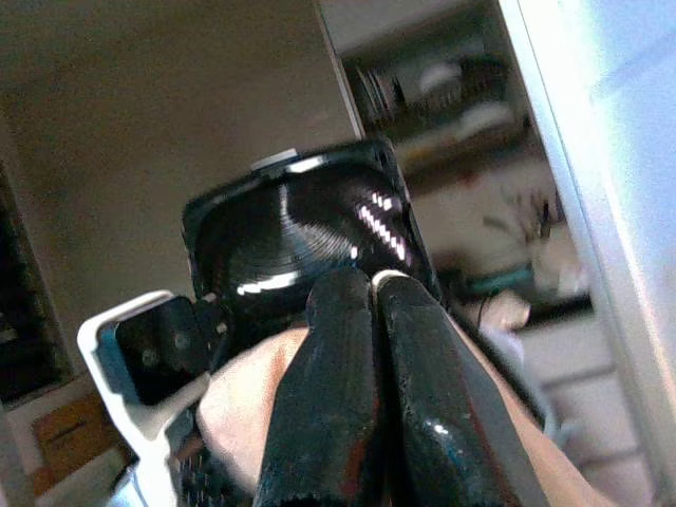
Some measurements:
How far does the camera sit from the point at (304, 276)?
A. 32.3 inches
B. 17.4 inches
A
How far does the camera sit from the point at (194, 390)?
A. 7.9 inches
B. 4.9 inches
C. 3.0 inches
A
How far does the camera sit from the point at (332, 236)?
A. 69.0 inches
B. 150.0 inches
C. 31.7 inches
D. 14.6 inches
C
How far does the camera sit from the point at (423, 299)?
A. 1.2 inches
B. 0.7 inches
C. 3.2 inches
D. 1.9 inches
C
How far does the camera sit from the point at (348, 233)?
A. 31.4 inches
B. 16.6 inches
A
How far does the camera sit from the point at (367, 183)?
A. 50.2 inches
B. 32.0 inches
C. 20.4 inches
B
